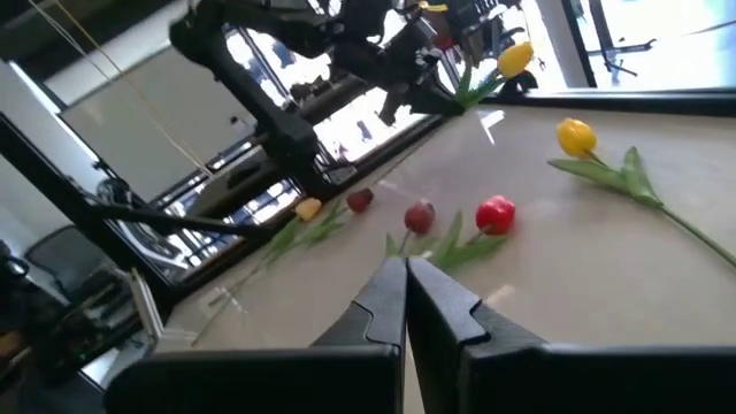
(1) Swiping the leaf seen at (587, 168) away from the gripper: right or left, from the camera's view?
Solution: Right
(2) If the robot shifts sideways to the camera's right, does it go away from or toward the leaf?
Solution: Toward
